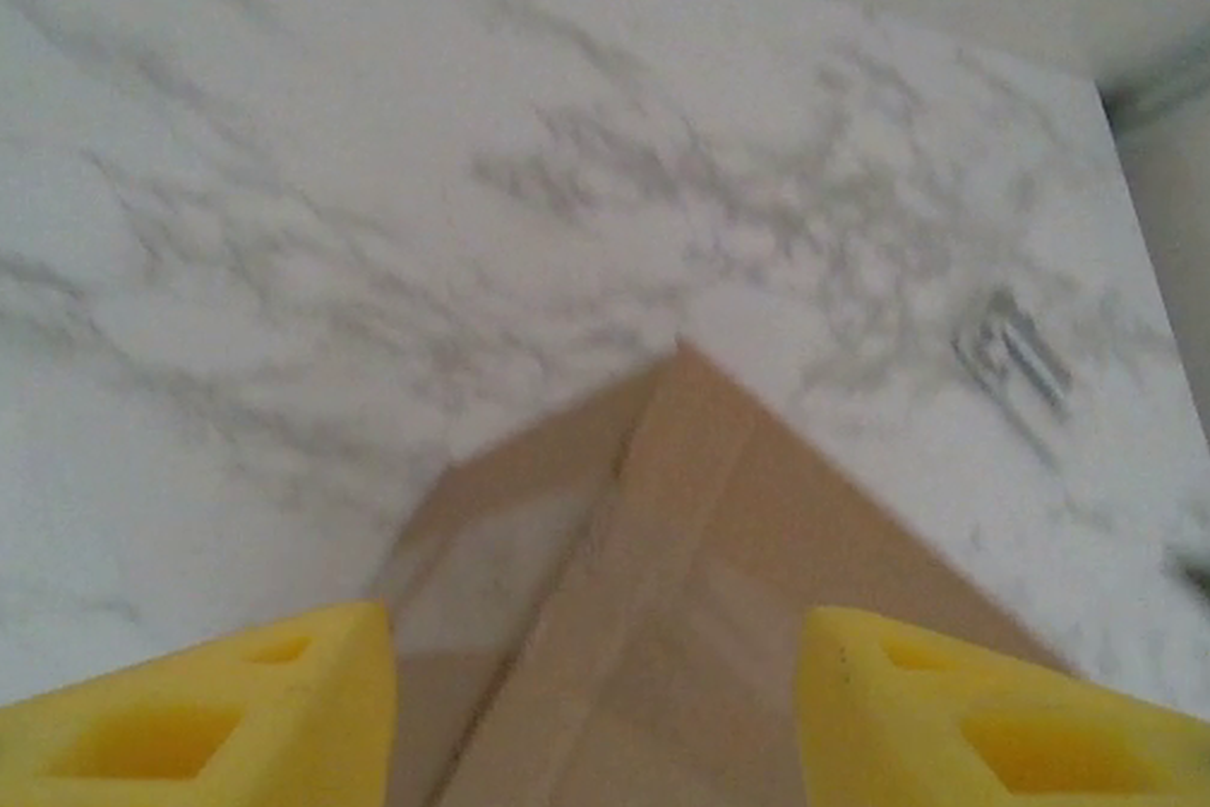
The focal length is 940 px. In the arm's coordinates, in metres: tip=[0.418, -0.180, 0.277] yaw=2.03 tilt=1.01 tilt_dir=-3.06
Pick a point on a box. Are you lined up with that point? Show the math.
Box: pixel (711, 608)
Going straight down, the gripper lands at: (196, 712)
Gap right in the image ~ 0.083 m
Gap up in the image ~ 0.021 m
Image right, in the arm's axes = (cos(yaw), sin(yaw)) = (cos(2.03), sin(2.03)) = (-0.443, 0.896)
Image up, in the arm's axes = (-sin(yaw), cos(yaw)) = (-0.896, -0.443)
Move = gap right * image right + gap up * image up = 0.083 * (-0.443, 0.896) + 0.021 * (-0.896, -0.443) = (-0.056, 0.065) m
Target = tip + move = (0.418, -0.180) + (-0.056, 0.065) = (0.362, -0.115) m
Length of the move = sqrt((-0.056)**2 + 0.065**2) = 0.086 m
Lined up (within 0.02 m)? 0.086 >= 0.02, so no
